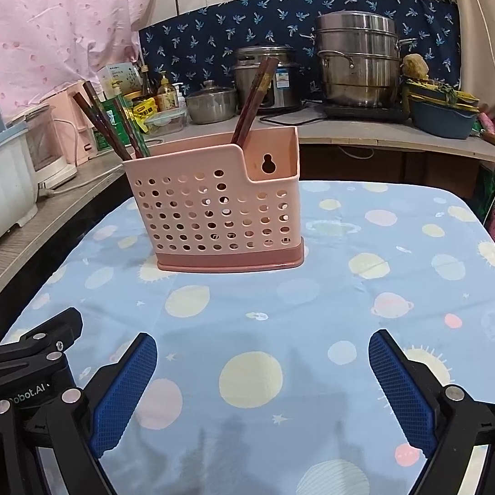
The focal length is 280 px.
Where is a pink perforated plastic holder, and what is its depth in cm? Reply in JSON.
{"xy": [220, 207], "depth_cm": 27.8}
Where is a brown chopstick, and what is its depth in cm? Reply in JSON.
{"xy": [263, 78], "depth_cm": 23.4}
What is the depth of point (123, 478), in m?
0.148
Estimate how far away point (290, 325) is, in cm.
25.5
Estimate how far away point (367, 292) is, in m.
0.273
